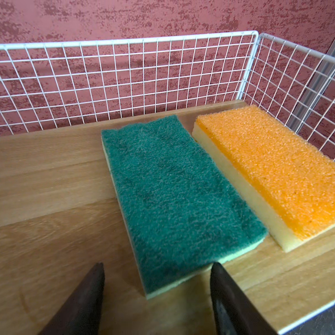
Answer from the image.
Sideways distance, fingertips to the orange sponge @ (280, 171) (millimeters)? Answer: 87 millimeters right, approximately.
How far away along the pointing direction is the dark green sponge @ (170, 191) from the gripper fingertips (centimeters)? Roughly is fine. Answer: About 3 centimeters.
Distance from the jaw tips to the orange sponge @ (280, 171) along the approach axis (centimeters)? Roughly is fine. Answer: The orange sponge @ (280, 171): 5 centimeters.
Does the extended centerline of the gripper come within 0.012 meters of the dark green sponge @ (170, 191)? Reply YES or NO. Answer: NO
